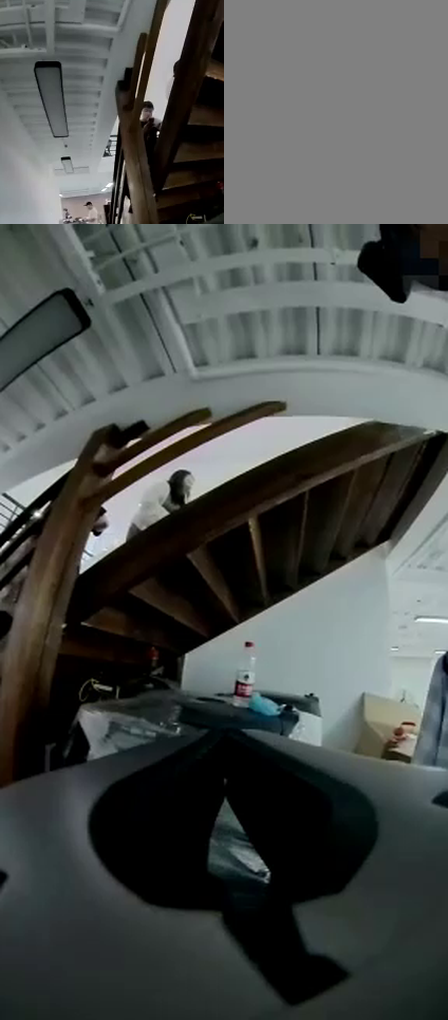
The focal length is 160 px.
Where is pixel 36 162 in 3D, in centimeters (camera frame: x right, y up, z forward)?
(-142.9, -85.2, 281.3)

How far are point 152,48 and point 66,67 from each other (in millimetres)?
948

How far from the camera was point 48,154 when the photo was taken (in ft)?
11.464

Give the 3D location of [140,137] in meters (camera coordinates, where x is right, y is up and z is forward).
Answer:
(0.228, -0.200, 1.248)

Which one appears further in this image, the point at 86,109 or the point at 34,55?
the point at 86,109

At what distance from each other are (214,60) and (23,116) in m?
2.301

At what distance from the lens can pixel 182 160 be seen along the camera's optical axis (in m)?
0.924

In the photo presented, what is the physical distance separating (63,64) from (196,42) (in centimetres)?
126.4

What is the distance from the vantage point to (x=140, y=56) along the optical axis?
1226 mm

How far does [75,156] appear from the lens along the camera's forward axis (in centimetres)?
385.8

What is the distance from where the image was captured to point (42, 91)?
1.402 meters

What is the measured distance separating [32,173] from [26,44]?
2.070 meters

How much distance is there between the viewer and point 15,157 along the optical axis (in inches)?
73.39

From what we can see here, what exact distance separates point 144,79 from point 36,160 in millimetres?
2600

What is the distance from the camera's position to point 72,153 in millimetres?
3651

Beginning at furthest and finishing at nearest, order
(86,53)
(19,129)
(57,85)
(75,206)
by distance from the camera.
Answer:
(75,206) → (19,129) → (86,53) → (57,85)

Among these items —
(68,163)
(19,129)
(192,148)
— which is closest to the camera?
(192,148)

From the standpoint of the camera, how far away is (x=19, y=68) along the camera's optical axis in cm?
156.8

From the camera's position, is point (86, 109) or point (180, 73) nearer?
point (180, 73)

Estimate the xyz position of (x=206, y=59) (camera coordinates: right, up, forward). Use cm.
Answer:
(40.9, 25.9, 66.2)

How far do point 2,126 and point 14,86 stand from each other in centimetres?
44.2

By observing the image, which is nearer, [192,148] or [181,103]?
[181,103]

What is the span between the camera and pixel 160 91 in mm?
1402
